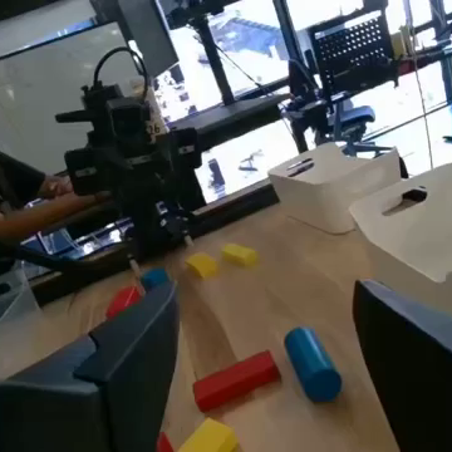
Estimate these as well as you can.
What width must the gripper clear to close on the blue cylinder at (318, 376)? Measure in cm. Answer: approx. 2.9 cm
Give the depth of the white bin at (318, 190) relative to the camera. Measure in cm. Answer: approx. 54.7 cm
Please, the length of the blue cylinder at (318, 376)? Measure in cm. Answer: approx. 6.5 cm
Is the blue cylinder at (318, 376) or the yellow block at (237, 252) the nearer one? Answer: the blue cylinder
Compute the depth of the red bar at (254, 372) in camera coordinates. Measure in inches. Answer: approx. 14.0 in
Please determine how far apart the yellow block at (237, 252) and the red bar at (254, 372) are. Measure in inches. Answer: approx. 10.5 in
